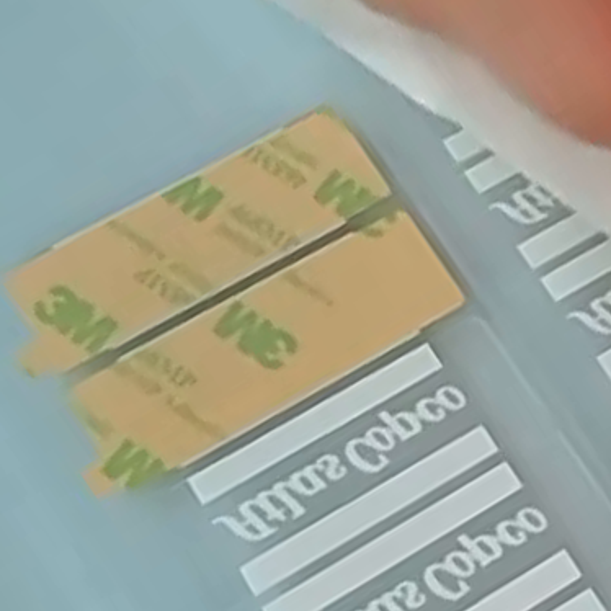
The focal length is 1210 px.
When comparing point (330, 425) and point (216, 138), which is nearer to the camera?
point (330, 425)

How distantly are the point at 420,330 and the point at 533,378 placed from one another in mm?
19

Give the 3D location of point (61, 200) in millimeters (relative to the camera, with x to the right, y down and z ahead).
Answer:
(-43, -18, 218)

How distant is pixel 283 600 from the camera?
17.1 centimetres

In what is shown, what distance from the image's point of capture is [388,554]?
17.2cm

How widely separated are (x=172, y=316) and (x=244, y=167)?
1.10 inches

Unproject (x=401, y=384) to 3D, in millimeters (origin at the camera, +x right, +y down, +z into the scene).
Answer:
(14, 12, 183)

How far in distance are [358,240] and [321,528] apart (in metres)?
0.05

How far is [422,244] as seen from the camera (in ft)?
0.63

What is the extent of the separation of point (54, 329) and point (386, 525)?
2.32 inches

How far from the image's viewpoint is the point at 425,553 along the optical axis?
0.565ft

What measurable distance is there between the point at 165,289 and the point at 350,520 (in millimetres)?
47

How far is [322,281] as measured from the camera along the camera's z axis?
19.0cm

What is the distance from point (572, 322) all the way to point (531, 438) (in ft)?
0.07

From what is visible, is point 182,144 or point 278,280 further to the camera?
point 182,144

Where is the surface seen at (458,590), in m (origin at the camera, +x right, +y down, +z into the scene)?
(0.022, 0.041, 0.170)

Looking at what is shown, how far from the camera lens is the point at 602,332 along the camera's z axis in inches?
7.26

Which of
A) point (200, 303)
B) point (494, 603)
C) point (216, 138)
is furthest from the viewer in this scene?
point (216, 138)

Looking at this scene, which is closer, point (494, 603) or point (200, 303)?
point (494, 603)

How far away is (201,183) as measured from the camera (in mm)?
197

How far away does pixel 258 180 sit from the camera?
19.8 centimetres

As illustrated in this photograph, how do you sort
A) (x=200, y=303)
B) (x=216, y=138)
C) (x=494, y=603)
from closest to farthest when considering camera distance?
(x=494, y=603) → (x=200, y=303) → (x=216, y=138)

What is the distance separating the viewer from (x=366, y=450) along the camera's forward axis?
0.18 meters
